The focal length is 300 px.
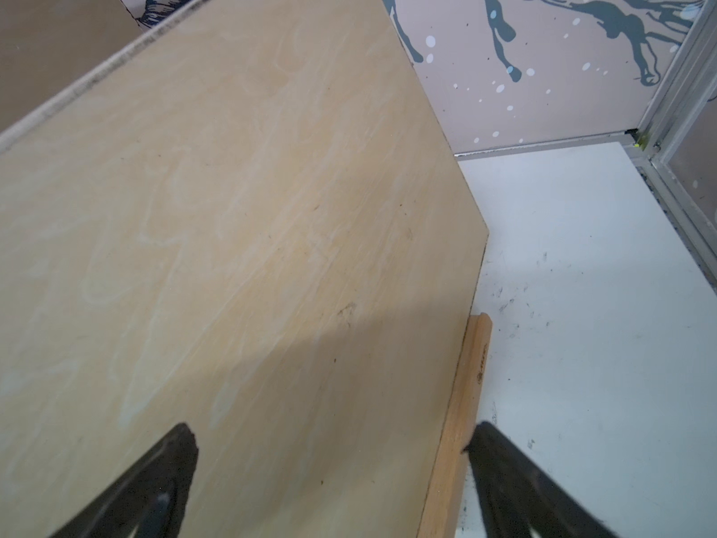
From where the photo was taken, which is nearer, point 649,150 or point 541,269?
point 541,269

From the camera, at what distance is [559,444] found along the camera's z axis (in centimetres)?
28.7

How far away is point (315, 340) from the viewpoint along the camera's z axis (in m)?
0.162

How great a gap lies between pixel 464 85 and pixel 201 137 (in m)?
0.465

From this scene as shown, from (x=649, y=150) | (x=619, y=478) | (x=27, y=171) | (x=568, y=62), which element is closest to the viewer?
(x=27, y=171)

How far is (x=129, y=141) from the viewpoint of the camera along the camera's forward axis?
0.101 m

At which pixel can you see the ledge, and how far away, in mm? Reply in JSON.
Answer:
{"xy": [460, 419], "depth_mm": 262}

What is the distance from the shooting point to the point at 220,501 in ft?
0.393

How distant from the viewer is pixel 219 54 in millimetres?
128

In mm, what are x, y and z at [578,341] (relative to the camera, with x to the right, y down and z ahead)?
(223, 69, 331)

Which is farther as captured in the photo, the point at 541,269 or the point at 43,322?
the point at 541,269

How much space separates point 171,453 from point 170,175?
0.091m

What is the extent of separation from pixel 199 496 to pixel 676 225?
21.67 inches

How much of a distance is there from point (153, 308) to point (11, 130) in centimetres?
6.4

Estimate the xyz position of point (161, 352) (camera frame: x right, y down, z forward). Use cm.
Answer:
(-7.4, 2.9, 10.7)

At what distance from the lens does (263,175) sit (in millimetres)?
143

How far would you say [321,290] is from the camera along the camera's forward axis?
0.549 feet

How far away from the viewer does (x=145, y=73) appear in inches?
4.18
